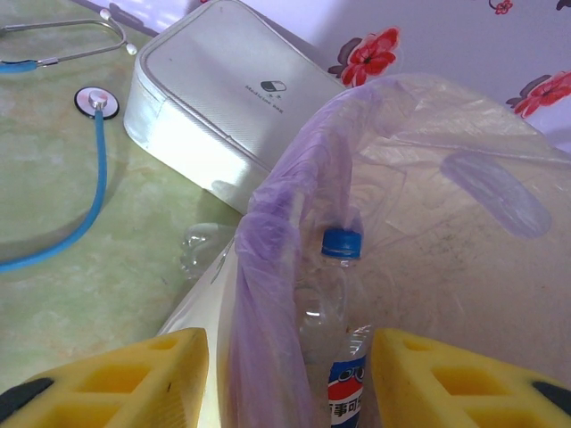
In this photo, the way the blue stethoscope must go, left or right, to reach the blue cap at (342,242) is right.
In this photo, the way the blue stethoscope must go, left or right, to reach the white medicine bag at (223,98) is right.
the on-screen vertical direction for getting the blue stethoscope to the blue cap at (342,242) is down
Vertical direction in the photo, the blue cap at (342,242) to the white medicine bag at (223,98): up.
